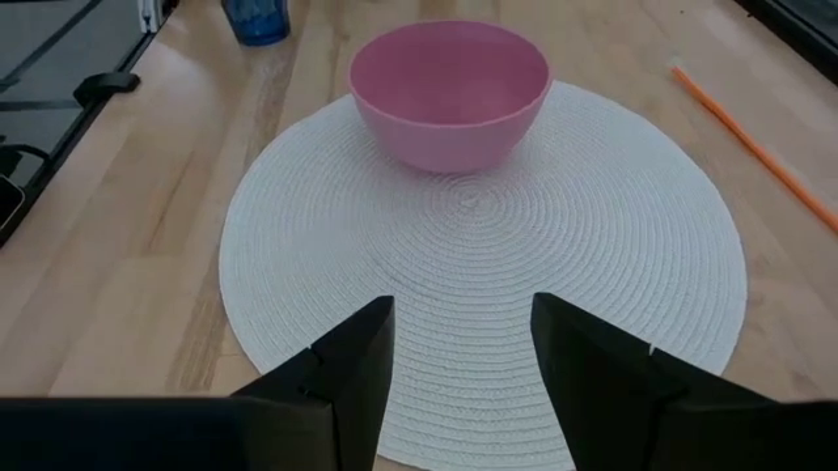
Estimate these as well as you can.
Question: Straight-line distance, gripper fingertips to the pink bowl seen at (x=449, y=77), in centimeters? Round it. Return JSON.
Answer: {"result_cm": 31}

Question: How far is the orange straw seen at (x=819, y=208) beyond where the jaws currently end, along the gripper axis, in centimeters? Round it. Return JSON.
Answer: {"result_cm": 20}

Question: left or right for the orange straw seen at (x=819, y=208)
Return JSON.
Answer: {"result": "right"}

